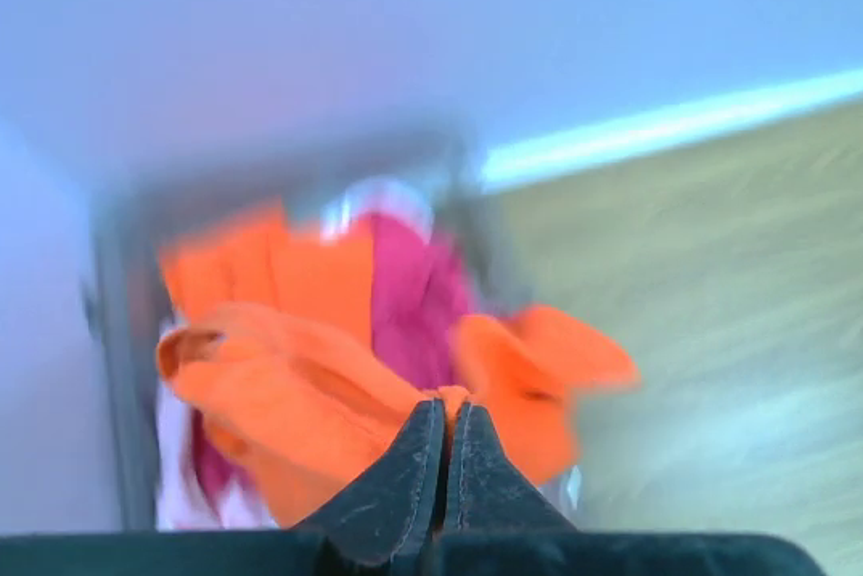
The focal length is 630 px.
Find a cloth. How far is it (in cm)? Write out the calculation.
Pixel: (421, 296)
Endpoints: (371, 303), (472, 297)
Size in pixels = √((472 - 371)² + (303 - 297)²) = 101 px
Physical size ≈ 8.8 cm
Depth = focal length × physical size / size in pixels = 630 × 8.8 / 101 = 54.9 cm
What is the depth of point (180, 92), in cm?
43.1
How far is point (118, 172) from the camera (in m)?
0.483
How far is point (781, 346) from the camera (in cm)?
58.8
